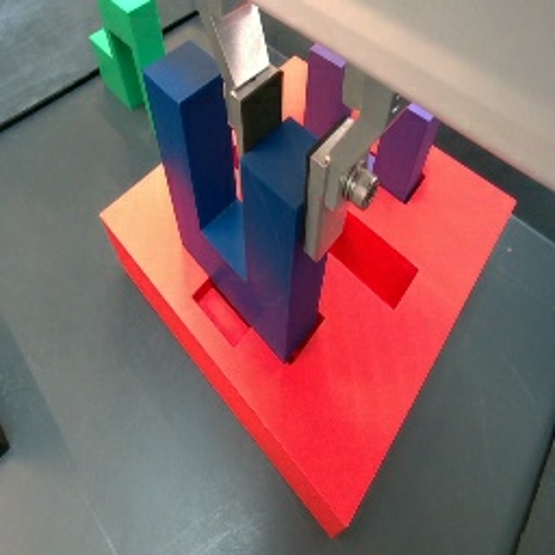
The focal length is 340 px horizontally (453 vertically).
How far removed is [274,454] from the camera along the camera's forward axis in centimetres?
20.8

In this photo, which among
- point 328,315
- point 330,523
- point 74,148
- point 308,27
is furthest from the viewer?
point 74,148

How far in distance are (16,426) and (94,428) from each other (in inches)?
2.22

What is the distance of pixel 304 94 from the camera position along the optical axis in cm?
31.9

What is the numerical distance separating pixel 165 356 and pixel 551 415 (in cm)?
29.0

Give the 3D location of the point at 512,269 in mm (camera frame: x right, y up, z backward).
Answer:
(217, 5, -301)

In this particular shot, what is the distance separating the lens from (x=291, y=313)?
0.18 meters

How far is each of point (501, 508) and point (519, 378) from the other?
0.08m

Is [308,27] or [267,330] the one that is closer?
[308,27]

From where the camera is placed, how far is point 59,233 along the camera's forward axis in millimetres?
316

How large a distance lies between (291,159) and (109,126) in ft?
1.05

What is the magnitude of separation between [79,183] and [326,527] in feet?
1.07

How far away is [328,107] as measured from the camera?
26.6 centimetres

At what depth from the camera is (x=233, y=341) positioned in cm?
22.2

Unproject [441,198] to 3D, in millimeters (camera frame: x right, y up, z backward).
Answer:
(133, 46, -263)

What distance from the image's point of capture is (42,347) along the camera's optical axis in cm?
26.6

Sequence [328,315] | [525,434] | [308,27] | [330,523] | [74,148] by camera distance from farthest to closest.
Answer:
[74,148], [525,434], [328,315], [330,523], [308,27]

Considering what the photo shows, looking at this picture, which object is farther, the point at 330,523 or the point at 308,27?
the point at 330,523

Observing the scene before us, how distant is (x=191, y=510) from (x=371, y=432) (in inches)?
4.79

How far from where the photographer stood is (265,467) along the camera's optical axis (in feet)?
0.75

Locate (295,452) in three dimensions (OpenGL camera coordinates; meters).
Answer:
(0.013, -0.071, -0.182)

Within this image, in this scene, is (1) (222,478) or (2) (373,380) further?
(1) (222,478)

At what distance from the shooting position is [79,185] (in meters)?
0.34
